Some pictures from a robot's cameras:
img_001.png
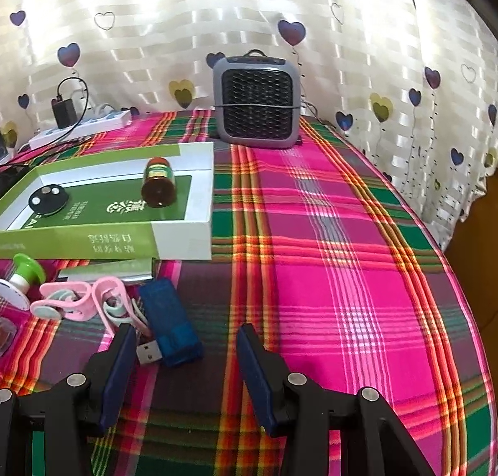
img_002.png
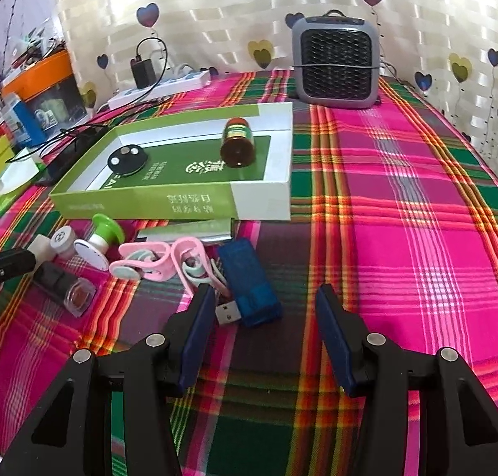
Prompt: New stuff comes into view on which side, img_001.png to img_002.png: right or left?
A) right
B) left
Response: B)

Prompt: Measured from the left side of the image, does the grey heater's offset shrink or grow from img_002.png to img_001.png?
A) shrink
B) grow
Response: A)

